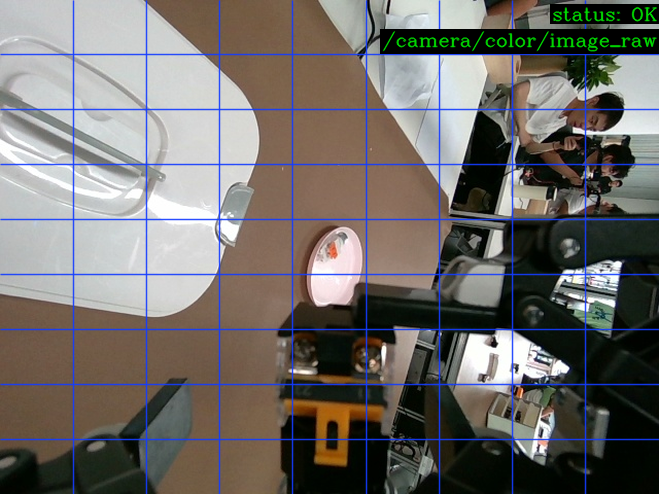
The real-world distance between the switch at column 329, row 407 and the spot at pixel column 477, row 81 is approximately 1.509 m.
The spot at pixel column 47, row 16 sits 0.257 m from the camera.
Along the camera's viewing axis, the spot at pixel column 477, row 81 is 1.405 m out.
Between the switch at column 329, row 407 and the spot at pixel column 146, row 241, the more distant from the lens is the spot at pixel column 146, row 241.
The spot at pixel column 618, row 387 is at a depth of 0.153 m.
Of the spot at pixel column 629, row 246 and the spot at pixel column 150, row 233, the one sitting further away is the spot at pixel column 150, row 233.
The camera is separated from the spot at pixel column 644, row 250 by 0.167 m.
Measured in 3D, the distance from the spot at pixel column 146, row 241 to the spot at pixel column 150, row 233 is 0.008 m.
